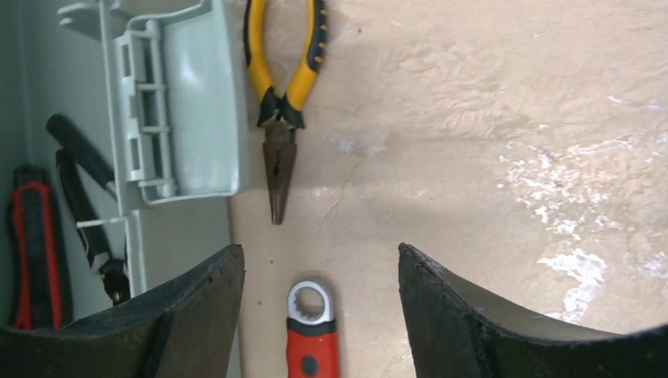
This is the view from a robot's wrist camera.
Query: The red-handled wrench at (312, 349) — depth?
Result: ~250 mm
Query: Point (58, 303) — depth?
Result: ~307 mm
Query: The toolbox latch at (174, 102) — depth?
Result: ~183 mm
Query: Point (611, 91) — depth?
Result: ~216 mm
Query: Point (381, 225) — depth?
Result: ~252 mm
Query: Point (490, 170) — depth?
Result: ~233 mm
